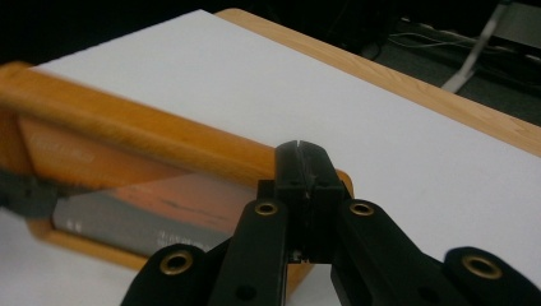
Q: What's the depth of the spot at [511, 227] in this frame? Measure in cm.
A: 23.9 cm
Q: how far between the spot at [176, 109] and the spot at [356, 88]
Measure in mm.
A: 241 mm
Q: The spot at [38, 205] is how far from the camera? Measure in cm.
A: 14.3 cm
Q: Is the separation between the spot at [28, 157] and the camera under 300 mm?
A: yep
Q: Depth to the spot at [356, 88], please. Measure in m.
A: 0.382 m
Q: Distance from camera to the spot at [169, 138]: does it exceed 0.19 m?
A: nope
